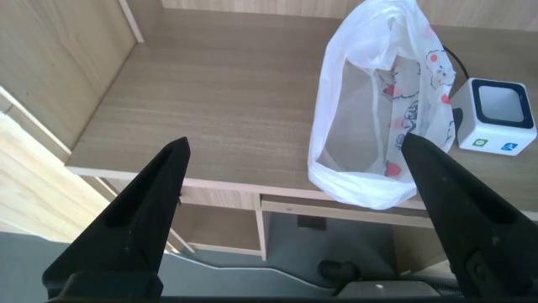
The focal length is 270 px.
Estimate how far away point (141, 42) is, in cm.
60.1
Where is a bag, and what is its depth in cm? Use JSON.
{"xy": [387, 76], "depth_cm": 54.2}
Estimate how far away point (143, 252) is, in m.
0.084
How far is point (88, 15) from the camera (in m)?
0.459
